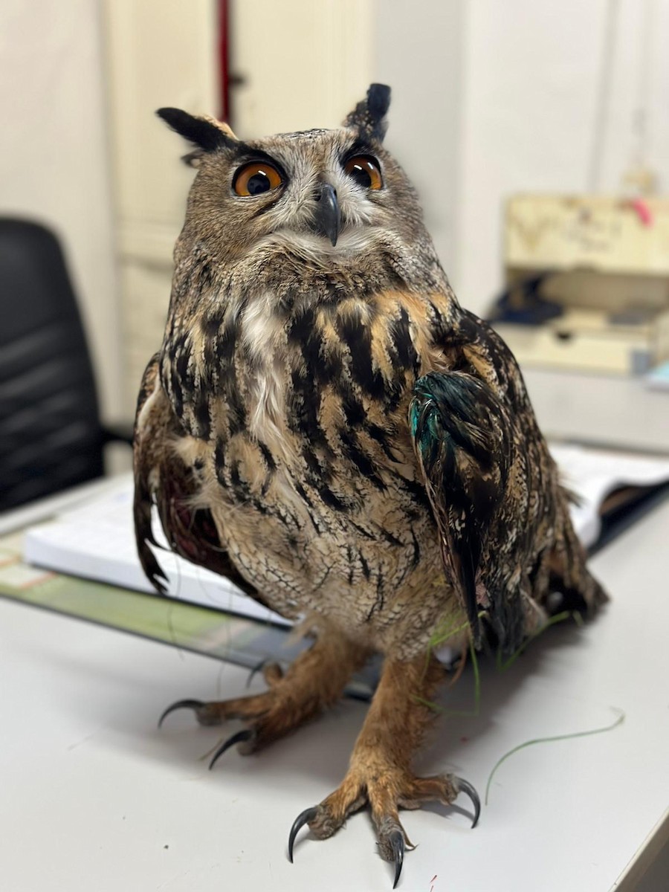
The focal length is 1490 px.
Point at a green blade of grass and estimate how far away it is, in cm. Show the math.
Location: (551, 740)
Opposite edges: (485, 785), (624, 713)
Size in pixels = √((624 − 485)² + (785 − 713)²) = 157 px
Actual size ≈ 11.5 cm
Distance = focal length × actual size / size in pixels = 1490 × 11.5 / 157 = 109.1 cm
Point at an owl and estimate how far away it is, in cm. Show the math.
Location: (343, 447)
Opposite edges: (273, 137), (396, 881)
Size in pixels = √((396 − 273)² + (881 − 137)²) = 754 px
Actual size ≈ 49.6 cm
Distance = focal length × actual size / size in pixels = 1490 × 49.6 / 754 = 98.0 cm
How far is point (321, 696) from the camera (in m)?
1.14
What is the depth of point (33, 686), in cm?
118.2
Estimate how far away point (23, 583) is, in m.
1.38
